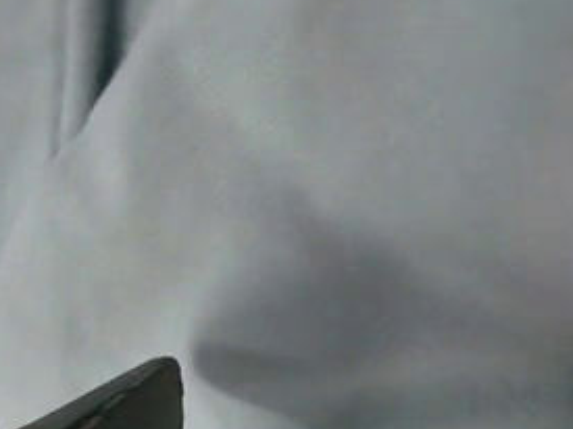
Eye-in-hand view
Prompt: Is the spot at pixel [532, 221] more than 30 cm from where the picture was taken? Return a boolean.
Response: false

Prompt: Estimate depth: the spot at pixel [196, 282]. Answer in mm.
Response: 160 mm

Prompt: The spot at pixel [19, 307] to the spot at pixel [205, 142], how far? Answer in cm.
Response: 6.1 cm

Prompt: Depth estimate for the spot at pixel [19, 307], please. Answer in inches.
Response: 7.1 in

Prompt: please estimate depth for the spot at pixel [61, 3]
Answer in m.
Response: 0.154 m

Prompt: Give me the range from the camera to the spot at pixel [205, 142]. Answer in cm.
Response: 15.0 cm

